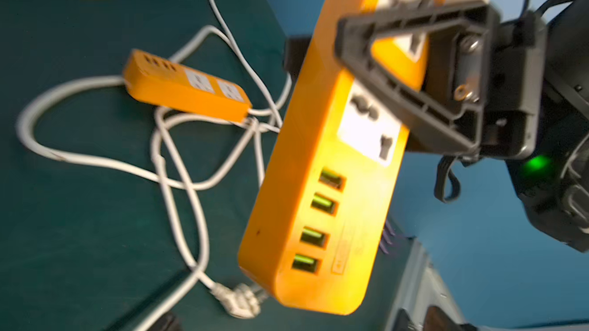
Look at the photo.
tool-frame planar gripper move to the orange power strip at (340, 180) ... right: 1.6 centimeters; up: 2.1 centimeters
end effector tip to the plug at (239, 298) distance ... 26.5 centimeters
TCP to the orange power strip at (340, 180) along tool axis ... 3.9 centimeters
